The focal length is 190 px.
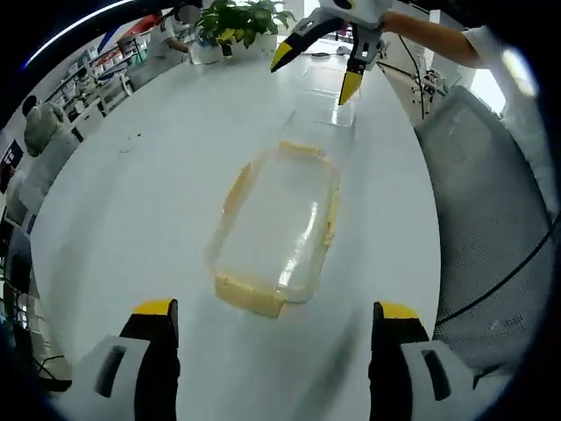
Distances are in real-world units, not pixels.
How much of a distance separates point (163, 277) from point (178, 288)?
2.4 cm

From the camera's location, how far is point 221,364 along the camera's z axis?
0.124 meters

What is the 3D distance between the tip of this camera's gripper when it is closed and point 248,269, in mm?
52

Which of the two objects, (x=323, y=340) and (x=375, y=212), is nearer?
(x=323, y=340)

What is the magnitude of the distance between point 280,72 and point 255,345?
24.54 inches

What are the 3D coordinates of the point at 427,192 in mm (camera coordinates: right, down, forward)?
(220, -36, 207)

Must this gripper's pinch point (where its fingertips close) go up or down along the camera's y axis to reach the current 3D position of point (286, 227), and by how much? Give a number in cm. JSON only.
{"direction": "up", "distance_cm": 3.9}

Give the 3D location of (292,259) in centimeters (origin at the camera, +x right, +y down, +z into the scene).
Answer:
(1.3, 4.0, 17.3)

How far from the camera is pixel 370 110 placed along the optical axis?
1.016ft

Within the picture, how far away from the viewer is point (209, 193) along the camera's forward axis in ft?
0.708

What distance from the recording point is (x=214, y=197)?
0.694 feet

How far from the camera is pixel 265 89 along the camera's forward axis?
1.182 ft

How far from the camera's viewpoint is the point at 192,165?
0.243m

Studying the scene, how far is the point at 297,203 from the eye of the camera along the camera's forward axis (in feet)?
0.664

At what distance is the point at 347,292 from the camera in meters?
0.155

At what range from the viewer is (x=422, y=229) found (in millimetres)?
181

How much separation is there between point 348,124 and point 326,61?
0.518 m

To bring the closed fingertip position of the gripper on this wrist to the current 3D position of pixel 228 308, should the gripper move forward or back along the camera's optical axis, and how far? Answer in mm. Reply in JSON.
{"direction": "forward", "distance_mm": 27}

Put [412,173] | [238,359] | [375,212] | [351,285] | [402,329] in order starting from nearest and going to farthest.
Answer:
[402,329] < [238,359] < [351,285] < [375,212] < [412,173]

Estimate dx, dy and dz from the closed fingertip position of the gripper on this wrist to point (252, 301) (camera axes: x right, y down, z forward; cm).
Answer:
(-2.1, 2.5, 2.9)

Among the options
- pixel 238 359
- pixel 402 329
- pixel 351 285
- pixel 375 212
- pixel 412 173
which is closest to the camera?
pixel 402 329

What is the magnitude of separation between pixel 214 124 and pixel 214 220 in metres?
0.201

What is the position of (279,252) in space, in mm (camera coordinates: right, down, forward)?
(1, 34, 177)

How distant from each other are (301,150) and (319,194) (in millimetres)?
77

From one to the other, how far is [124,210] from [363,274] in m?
0.333

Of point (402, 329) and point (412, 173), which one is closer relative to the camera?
point (402, 329)

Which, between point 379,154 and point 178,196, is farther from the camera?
point 379,154
